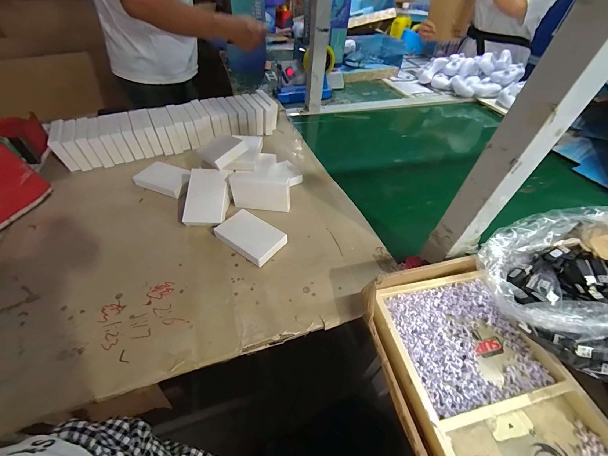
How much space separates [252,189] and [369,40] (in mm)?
1091

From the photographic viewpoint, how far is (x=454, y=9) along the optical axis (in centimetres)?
119.8

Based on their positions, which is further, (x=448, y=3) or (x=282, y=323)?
(x=448, y=3)

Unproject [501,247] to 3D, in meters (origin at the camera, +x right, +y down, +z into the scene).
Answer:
(0.283, 0.028, 0.379)

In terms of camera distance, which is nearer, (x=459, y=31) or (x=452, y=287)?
(x=452, y=287)

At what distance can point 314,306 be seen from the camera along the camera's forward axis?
0.393 meters

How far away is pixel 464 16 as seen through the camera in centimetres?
121.8

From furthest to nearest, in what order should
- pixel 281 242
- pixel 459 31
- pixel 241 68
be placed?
1. pixel 459 31
2. pixel 241 68
3. pixel 281 242

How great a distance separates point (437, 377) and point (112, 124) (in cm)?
77.0

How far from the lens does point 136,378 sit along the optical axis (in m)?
0.321

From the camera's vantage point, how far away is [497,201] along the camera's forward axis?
323 millimetres

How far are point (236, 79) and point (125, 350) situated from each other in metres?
1.017

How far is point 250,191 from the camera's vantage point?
503 millimetres

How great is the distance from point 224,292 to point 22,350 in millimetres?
271

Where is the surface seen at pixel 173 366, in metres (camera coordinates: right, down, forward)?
(-0.162, 0.172, 0.328)

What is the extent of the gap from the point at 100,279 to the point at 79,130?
38.3 centimetres

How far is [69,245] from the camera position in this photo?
1.536ft

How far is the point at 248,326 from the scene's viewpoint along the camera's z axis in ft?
1.210

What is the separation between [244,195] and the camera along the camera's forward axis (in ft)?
1.668

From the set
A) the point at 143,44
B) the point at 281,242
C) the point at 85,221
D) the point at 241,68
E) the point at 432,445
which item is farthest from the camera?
the point at 241,68

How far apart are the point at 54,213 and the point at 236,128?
428 millimetres

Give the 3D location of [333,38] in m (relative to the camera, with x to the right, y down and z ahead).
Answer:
(0.100, -0.641, 0.890)

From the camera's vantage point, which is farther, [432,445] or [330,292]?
[330,292]
